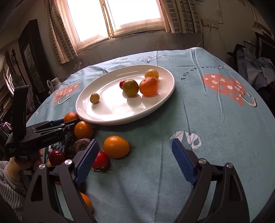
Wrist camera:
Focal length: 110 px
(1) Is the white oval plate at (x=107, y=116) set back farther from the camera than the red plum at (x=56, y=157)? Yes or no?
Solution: yes
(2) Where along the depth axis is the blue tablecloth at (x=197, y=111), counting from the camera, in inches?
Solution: 6.4 inches
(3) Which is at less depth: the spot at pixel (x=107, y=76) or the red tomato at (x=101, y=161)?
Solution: the red tomato at (x=101, y=161)
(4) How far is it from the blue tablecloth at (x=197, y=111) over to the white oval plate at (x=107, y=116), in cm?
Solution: 18.1 centimeters
